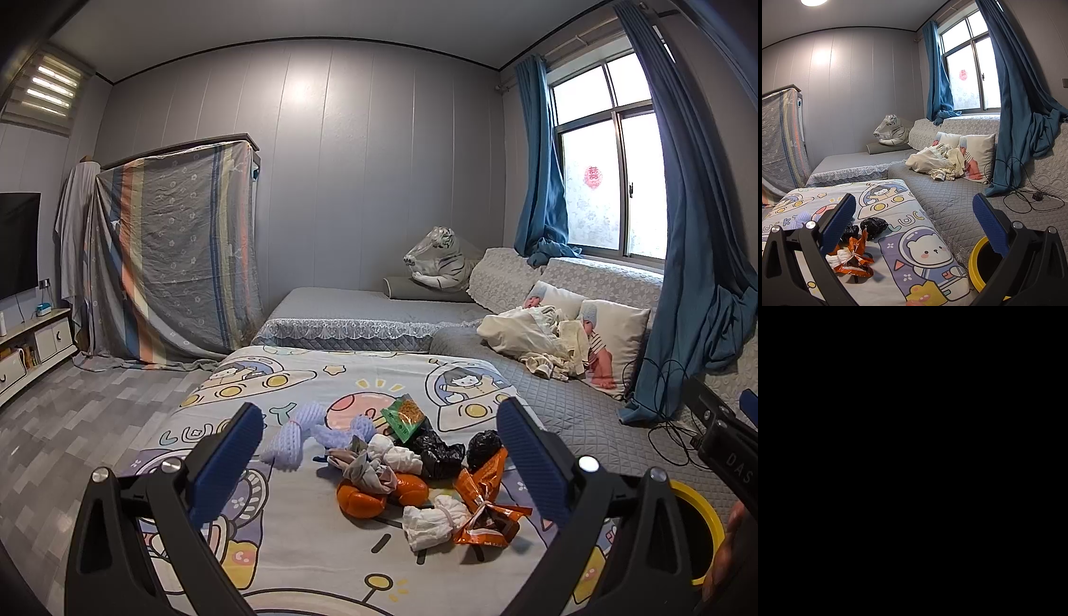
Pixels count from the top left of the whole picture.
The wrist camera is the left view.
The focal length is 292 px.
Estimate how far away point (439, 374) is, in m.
0.692
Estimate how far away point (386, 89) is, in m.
2.045
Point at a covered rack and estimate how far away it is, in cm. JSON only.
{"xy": [176, 255], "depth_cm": 167.4}
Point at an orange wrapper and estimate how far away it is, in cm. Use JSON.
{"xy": [487, 516], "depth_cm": 25.7}
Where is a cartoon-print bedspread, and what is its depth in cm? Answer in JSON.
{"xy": [303, 379], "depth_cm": 63.1}
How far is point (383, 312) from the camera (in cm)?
181.7
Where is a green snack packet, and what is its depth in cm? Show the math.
Location: (403, 416)
Endpoints: (390, 429), (419, 408)
Size in the image = √((419 - 390)² + (429 - 408)²) = 36 px
True size ≈ 5.8 cm
Depth = focal length × true size / size in the image = 292 × 5.8 / 36 = 47.0 cm
